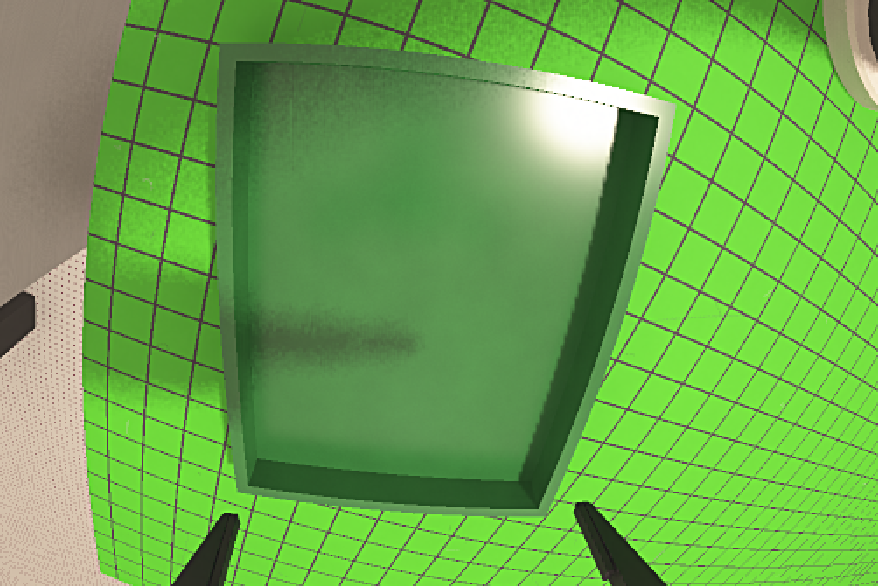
To bring the fingertips to the tray at <422, 272>, the gripper must move 0.012 m to the right, 0.036 m up and 0.104 m forward.
Taken left-right from the claw, point <735, 462> is located 0.232 m to the right.
Depth aside, aligning with point <737, 217> needs a move of 0.166 m to the right and 0.067 m up.
From the fingertips, the distance to point <621, 306> comes to 0.125 m.
The camera is separated from point <737, 217> by 0.193 m.
